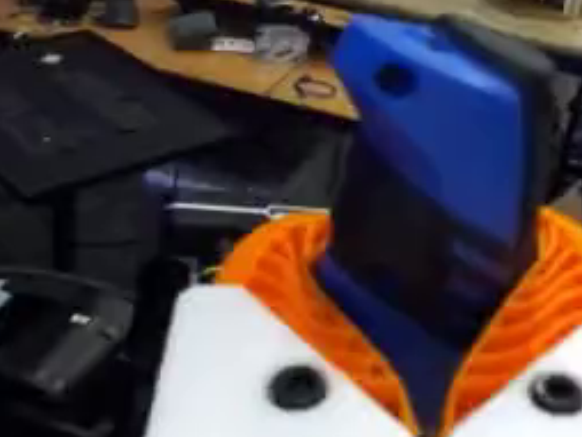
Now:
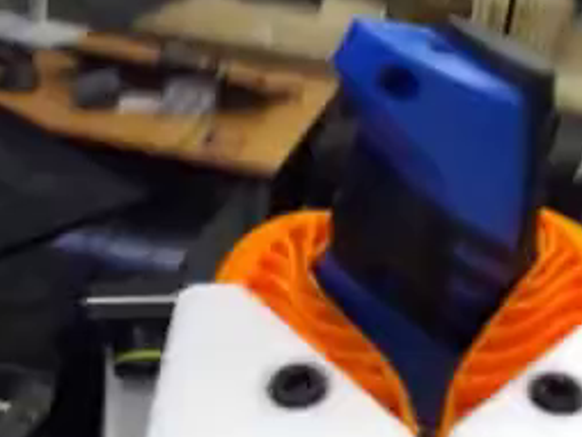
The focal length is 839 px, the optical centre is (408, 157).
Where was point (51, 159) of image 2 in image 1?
[146, 92]
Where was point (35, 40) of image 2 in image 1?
out of view
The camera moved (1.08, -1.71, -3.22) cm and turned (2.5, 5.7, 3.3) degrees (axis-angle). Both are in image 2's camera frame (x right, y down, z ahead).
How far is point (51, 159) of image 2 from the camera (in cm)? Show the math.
In image 1: (146, 92)
Lens distortion: small
Corrected for the turn = (146, 92) rotated by (-2.5, -5.7, -3.3) degrees = (49, 145)
Shift in y = 145 - 159 = -14 px
Pixels from centre = 145 - 157 = -12 px
Depth = (focal length * move down - pixels from centre * move ahead) / shift = (839 * (-1.71) - (-12) * (-3.22)) / (-14) = (-1434.69 - 38.64) / (-14) = -1473.33 / (-14) = 105.2 cm
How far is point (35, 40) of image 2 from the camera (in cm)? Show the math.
In image 1: out of view, so can't triangulate
Depth by eye: about 177.6 cm
